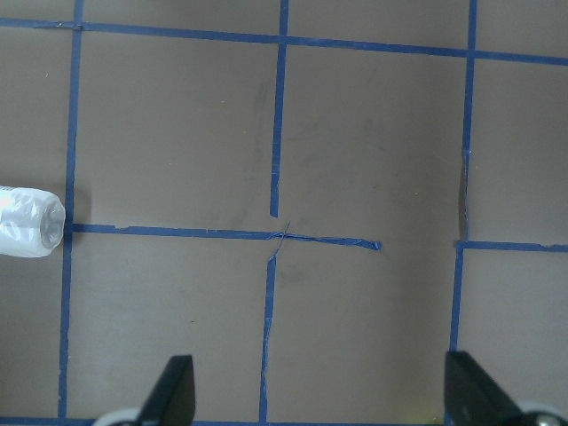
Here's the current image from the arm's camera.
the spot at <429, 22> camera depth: 50.5 cm
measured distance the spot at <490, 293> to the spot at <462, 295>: 3.7 cm
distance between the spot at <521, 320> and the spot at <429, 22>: 39.6 cm
